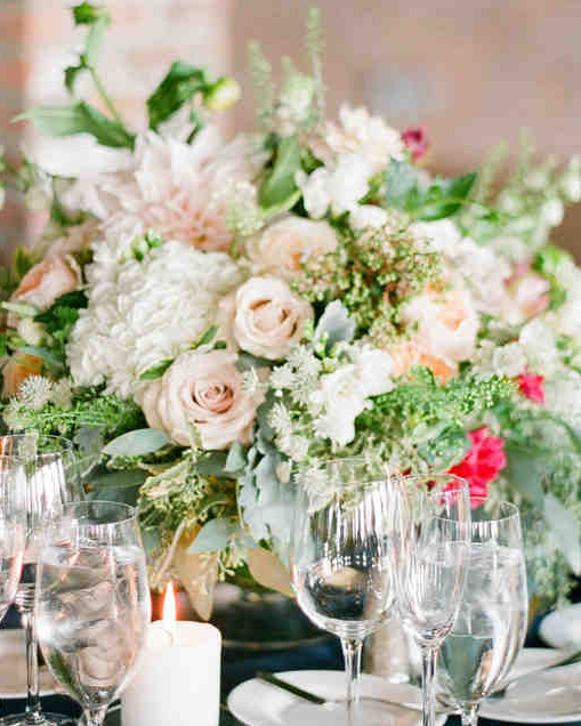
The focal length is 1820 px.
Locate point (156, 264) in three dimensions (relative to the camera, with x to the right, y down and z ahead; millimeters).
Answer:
(-130, -96, 1777)

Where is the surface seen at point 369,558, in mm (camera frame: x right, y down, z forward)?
(65, 162, 1506)

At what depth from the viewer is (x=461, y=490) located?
1.50 m

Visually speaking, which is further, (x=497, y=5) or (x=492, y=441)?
(x=497, y=5)

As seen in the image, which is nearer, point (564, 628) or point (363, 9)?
point (564, 628)

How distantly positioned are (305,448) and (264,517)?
74 millimetres

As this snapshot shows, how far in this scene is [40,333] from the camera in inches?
74.0

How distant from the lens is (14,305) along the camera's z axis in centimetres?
186

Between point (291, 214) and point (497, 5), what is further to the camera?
point (497, 5)

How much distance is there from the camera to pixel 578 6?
8614 millimetres

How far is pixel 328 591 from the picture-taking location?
1515mm

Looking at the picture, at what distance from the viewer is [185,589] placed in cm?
185

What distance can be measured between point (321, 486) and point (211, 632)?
0.18 m

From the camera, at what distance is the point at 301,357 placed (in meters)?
1.67

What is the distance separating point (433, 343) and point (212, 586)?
32 cm

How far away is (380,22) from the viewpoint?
912 centimetres

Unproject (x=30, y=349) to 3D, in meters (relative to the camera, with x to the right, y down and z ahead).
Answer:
(-0.27, -0.01, 1.87)

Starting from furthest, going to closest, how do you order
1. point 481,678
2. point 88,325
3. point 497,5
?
point 497,5 > point 88,325 > point 481,678

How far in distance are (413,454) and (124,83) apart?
6.95 feet

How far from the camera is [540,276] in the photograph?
6.63 ft

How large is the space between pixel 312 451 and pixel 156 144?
1.38 feet

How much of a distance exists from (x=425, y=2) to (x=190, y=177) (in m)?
7.32

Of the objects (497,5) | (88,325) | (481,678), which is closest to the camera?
(481,678)
